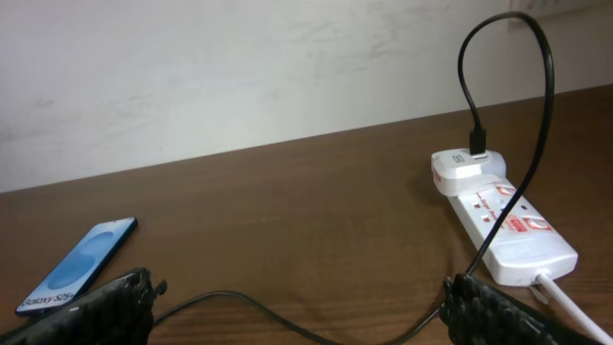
> Say whether the phone at <73, 274> is left of the gripper.
Yes.
> How far ahead, along the approach direction, is the phone at <73, 274> from the gripper fingers in inches?
Around 8.8 inches.
